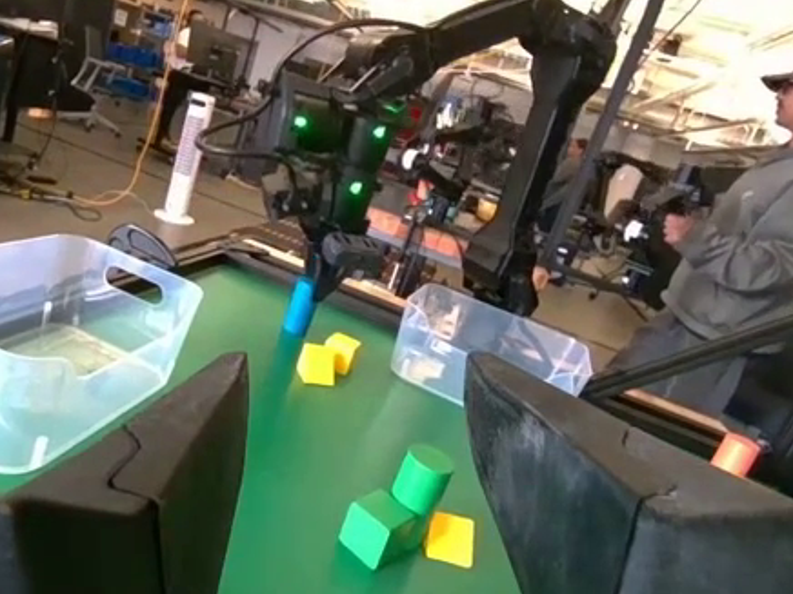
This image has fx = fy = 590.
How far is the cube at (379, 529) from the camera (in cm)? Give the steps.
True size ≈ 3.9 cm
Edges: (357, 555), (400, 506)
Size in the image = √((400 - 357)² + (555 - 506)²) = 65 px
Distance = focal length × true size / size in the image = 590 × 3.9 / 65 = 35.4 cm
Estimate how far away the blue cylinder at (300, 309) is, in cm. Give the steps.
True size ≈ 6.7 cm
Edges: (294, 335), (308, 278)
Size in the image = √((308 - 294)² + (335 - 278)²) = 59 px
Distance = focal length × true size / size in the image = 590 × 6.7 / 59 = 67.0 cm
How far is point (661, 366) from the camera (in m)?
0.678
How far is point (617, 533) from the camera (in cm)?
6.6
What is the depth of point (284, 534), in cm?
35.3
